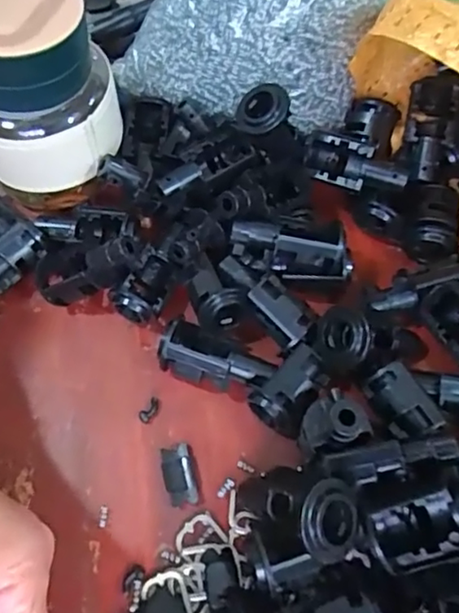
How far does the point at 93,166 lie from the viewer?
29.2 centimetres

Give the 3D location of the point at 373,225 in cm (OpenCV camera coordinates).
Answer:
(7.5, -4.4, 31.0)

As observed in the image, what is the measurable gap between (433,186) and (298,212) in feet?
0.236

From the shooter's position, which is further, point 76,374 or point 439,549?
point 76,374

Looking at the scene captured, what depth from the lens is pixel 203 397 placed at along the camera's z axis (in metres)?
0.288

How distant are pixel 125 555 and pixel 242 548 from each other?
48 millimetres

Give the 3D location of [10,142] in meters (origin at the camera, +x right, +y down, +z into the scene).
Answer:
(-0.104, -0.078, 0.265)

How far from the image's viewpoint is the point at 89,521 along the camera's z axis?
10.46 inches

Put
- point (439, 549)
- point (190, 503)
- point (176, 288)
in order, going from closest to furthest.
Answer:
point (439, 549), point (190, 503), point (176, 288)

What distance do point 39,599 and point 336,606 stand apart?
0.102m

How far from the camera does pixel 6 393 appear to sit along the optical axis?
28.6 cm

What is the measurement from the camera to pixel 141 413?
0.925 ft

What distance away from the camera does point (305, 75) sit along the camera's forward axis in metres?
0.288

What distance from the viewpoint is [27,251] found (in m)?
0.289

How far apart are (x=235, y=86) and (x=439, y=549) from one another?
0.220m

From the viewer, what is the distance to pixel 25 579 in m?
0.208

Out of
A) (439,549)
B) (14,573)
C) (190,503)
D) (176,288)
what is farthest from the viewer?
(176,288)

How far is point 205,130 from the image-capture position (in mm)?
299

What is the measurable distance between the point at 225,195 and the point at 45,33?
0.346 ft

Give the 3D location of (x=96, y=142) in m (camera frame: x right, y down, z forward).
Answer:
(-0.067, -0.082, 0.282)

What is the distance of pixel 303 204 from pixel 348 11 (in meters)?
0.096

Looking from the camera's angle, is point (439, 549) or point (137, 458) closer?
point (439, 549)
